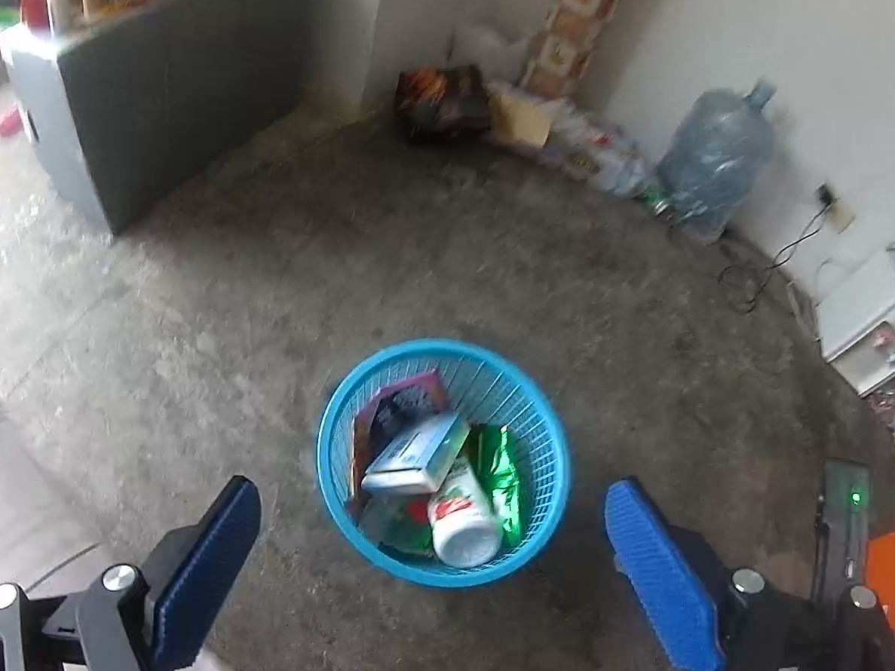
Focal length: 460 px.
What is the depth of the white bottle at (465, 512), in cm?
44.6
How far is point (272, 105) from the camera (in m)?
0.901
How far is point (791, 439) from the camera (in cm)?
85.3
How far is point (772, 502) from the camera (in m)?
0.754
